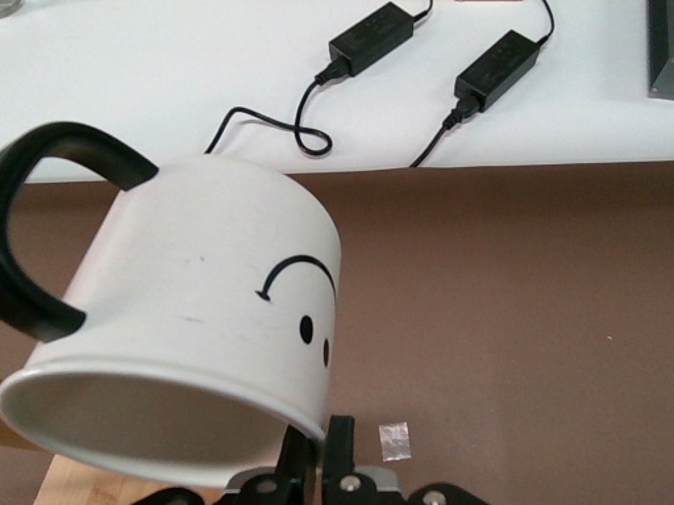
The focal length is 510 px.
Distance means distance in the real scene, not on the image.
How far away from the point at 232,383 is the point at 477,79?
550 mm

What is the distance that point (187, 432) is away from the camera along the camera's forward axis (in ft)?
0.598

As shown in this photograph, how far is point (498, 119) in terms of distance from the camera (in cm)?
59.4

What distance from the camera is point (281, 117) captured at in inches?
24.39

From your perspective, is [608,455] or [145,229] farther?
[608,455]

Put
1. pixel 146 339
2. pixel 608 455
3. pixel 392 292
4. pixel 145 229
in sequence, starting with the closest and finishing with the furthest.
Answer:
1. pixel 146 339
2. pixel 145 229
3. pixel 608 455
4. pixel 392 292

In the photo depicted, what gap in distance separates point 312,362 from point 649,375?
412 millimetres

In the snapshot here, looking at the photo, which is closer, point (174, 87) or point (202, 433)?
point (202, 433)

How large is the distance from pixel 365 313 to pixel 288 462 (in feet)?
1.175

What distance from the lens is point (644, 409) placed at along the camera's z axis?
42.5 cm

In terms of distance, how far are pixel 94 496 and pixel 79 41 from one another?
23.44 inches

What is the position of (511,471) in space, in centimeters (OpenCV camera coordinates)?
(14.4, 18.1, 41.3)

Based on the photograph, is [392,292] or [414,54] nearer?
[392,292]

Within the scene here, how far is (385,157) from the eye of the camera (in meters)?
0.582

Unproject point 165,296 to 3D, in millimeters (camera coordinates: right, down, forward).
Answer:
(-44, 11, 132)

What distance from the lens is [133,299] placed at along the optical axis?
0.131 m

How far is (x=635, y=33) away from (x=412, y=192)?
1.258 feet

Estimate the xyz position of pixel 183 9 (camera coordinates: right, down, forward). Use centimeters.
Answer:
(-21.7, -34.5, 72.8)

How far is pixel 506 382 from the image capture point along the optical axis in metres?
0.447

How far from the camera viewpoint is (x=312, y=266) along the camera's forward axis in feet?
0.527

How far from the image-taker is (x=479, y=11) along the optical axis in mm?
678

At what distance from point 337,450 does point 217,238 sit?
6.7cm

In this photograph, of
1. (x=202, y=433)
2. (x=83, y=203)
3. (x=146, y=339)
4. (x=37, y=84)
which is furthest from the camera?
(x=37, y=84)
